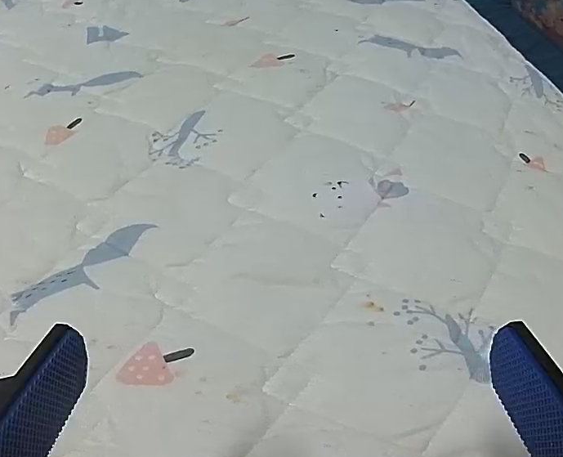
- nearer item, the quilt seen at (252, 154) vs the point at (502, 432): point at (502, 432)
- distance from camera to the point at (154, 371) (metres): 0.228
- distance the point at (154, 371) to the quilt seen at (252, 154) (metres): 0.158
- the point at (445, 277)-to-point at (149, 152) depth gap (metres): 0.073
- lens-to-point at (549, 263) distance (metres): 0.259
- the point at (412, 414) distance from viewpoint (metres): 0.210
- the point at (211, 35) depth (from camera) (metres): 0.435
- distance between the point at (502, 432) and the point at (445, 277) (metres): 0.089
